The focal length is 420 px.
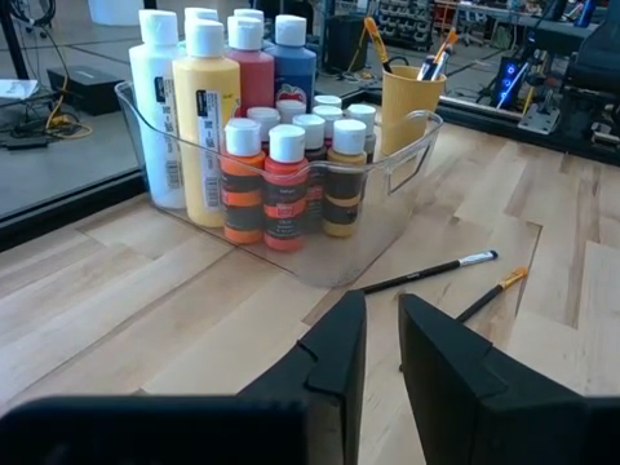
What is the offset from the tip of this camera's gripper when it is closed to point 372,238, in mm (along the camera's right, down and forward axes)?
(36, -15, 258)

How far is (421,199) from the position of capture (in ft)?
1.558

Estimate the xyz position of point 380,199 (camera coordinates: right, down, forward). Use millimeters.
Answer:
(61, -28, 354)

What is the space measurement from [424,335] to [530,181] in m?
0.536

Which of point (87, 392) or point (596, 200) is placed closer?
point (87, 392)

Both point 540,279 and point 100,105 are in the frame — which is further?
point 100,105

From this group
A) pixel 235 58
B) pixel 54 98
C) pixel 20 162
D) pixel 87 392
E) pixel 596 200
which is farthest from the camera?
pixel 54 98

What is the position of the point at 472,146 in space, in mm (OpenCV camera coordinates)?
(253, -134, 632)

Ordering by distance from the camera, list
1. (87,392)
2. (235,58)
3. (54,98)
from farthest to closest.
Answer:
(54,98)
(235,58)
(87,392)

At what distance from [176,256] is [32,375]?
12.7 cm

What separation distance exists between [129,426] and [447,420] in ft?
0.172

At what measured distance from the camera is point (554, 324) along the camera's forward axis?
1.001 ft

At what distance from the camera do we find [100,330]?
281 mm

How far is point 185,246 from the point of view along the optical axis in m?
0.363

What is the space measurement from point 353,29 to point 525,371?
3.910 metres

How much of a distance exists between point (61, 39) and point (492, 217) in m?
4.651

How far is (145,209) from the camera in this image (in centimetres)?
41.3

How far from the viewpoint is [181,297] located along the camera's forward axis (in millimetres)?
307

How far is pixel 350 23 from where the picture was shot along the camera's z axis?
3.520m

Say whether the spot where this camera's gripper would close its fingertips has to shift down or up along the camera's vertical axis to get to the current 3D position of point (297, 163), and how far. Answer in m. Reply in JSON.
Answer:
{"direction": "up", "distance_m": 0.073}

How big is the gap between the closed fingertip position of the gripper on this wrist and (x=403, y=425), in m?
0.143

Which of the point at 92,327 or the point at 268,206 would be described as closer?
the point at 92,327

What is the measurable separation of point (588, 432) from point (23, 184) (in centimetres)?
256.9

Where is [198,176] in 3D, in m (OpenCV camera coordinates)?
(-0.093, -0.047, 0.362)

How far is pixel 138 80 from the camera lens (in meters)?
0.349

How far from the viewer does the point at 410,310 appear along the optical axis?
9.3 centimetres

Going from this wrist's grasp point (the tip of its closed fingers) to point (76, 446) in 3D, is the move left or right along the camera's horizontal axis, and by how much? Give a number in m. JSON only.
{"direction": "left", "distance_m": 0.040}
